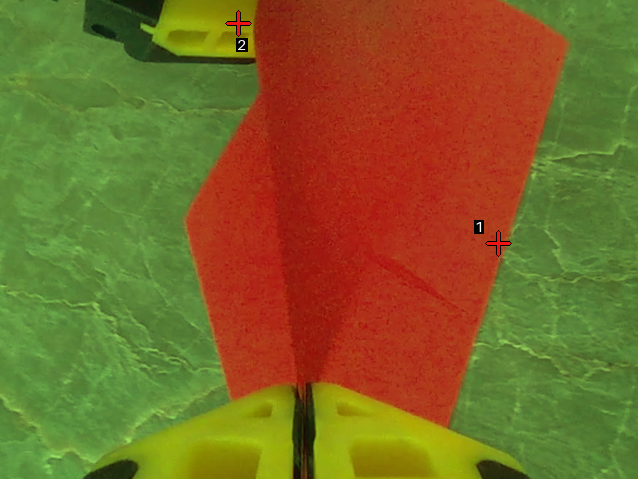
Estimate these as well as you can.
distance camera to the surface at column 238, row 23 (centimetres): 12.3
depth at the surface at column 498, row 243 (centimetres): 13.3
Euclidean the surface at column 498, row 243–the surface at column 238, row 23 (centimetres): 8.9
